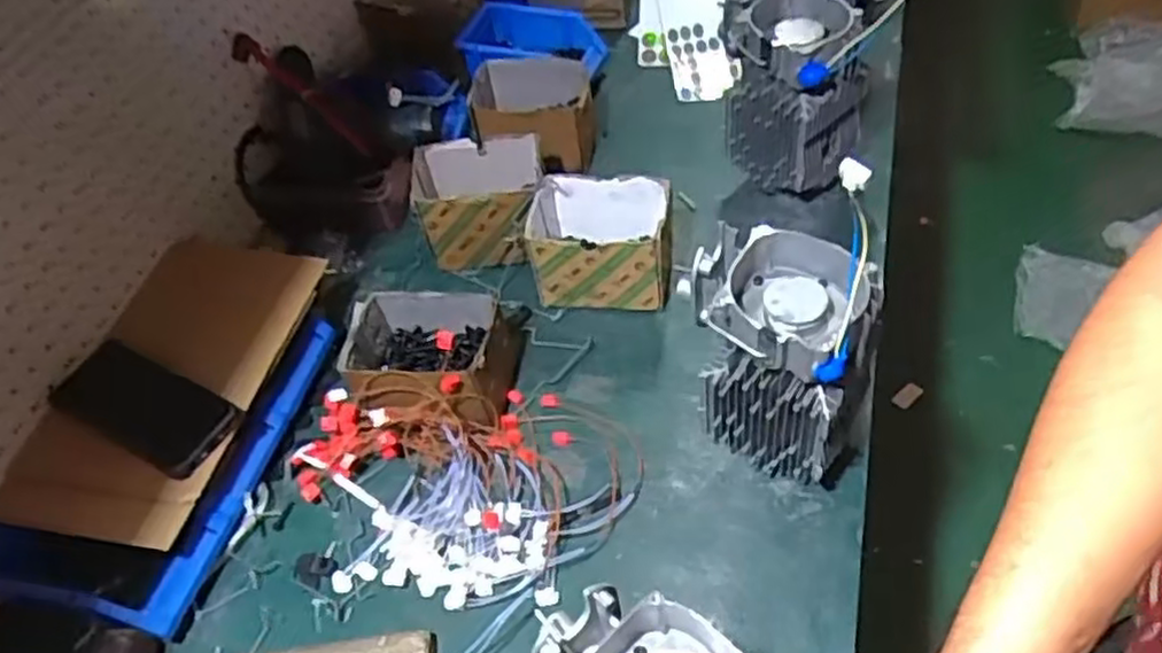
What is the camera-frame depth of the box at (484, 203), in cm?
93.9
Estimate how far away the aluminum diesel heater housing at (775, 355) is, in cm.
72.4
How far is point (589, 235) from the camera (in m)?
0.848
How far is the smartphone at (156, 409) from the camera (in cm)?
71.2
